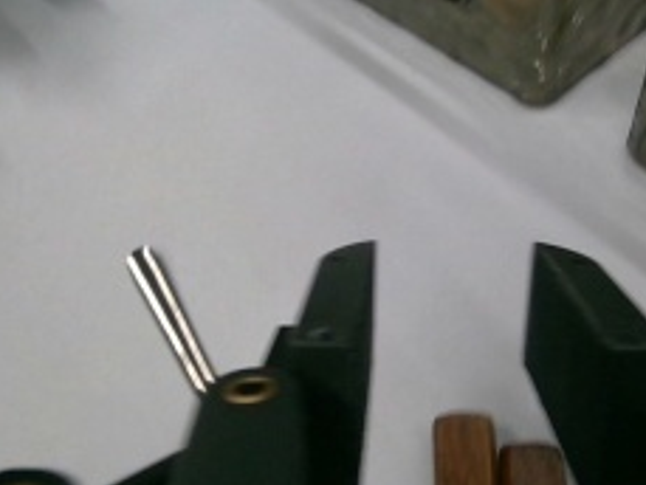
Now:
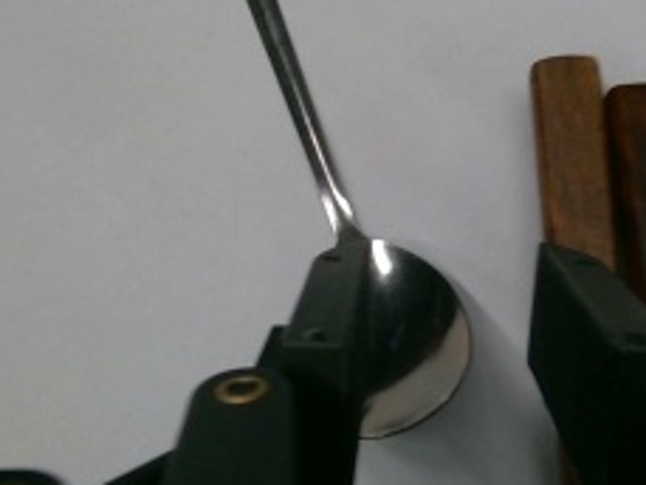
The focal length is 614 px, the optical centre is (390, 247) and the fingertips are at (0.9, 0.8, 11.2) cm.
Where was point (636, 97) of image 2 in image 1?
[523, 460]
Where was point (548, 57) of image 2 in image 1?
[447, 415]
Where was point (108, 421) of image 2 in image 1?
out of view
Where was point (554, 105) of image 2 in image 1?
[450, 468]
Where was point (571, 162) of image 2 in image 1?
out of view
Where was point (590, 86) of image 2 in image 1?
[484, 447]
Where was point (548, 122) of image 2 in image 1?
out of view
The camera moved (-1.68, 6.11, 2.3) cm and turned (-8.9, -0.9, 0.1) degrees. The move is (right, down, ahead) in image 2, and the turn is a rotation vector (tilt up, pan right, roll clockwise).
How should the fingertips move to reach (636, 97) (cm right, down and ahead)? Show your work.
Same point in image 1: (523, 460)
Lens distortion: small
Without the rotation = (523, 460) rotated by (8.9, 0.9, -0.1) degrees = (528, 358)
Disparity in y = 358 - 97 = 261 px
Pixels from centre = 358 - 247 = 111 px
Depth = (focal length × move down - pixels from centre × move ahead) / disparity = (614 × 6.11 - 111 × 2.3) / 261 = (3751.54 - 255.3) / 261 = 3496.24 / 261 = 13.4 cm
Right of the camera = (x - centre x) × depth / focal length = (636 - 390) × 13.4 / 614 = 5.4 cm
Down from the camera = (y - centre y) × depth / focal length = (97 - 247) × 13.4 / 614 = -3.3 cm
Offset = (right, down, depth) - fingertips = (5.4, -3.3, 13.4) - (0.9, 0.8, 11.2) = (4.5, -4.1, 2.2) cm
Is that point where the fingertips would close? no
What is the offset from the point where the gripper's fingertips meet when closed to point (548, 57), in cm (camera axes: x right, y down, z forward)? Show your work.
Same point in image 1: (447, 415)
Lens distortion: small
Without the rotation = (447, 415) rotated by (8.9, 0.9, -0.1) degrees = (455, 316)
Disparity in y = 316 - 57 = 259 px
Pixels from centre = 316 - 247 = 69 px
Depth = (focal length × move down - pixels from centre × move ahead) / disparity = (614 × 6.11 - 69 × 2.3) / 259 = (3751.54 - 158.7) / 259 = 3592.84 / 259 = 13.9 cm
Right of the camera = (x - centre x) × depth / focal length = (548 - 390) × 13.9 / 614 = 3.6 cm
Down from the camera = (y - centre y) × depth / focal length = (57 - 247) × 13.9 / 614 = -4.3 cm
Offset = (right, down, depth) - fingertips = (3.6, -4.3, 13.9) - (0.9, 0.8, 11.2) = (2.7, -5.1, 2.7) cm
Is that point where the fingertips would close? no
